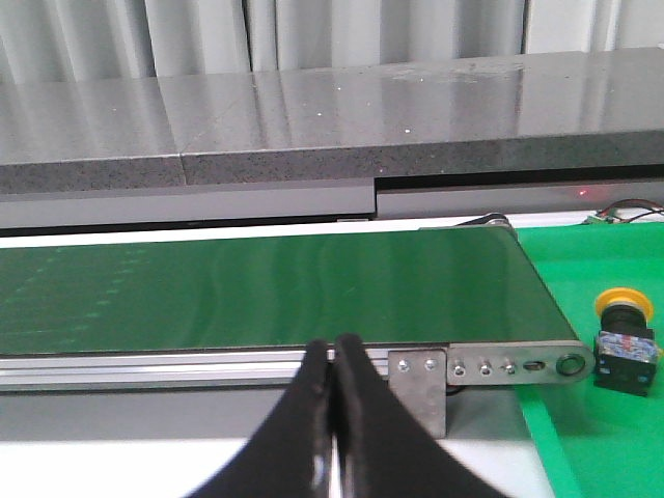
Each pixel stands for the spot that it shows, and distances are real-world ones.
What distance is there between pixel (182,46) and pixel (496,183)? 37.4 inches
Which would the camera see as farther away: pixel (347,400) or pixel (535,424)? pixel (535,424)
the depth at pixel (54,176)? 24.1 inches
